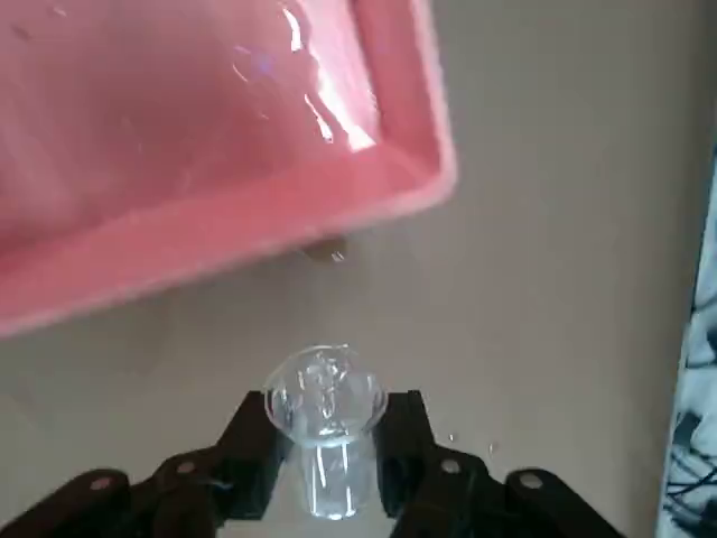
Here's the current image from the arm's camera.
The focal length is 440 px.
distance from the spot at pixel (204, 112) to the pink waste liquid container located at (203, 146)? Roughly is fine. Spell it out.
two centimetres

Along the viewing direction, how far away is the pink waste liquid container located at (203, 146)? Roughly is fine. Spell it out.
twenty-six centimetres

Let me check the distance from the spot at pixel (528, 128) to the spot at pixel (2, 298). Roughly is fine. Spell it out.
thirty-two centimetres

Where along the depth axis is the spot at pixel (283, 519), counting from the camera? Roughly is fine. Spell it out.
forty-two centimetres

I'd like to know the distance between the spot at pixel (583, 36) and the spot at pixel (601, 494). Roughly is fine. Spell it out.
forty-seven centimetres

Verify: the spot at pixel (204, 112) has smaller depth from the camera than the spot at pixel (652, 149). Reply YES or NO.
YES

